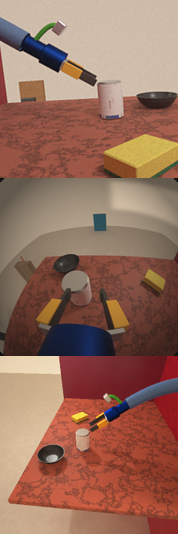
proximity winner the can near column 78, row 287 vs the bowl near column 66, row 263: can
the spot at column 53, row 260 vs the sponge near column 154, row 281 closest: sponge near column 154, row 281
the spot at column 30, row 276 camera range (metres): 1.056
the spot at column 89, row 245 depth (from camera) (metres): 2.234
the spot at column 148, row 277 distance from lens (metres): 0.246
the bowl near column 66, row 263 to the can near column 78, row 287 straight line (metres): 0.267
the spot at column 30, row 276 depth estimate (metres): 1.036
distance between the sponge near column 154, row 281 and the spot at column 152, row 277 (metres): 0.024
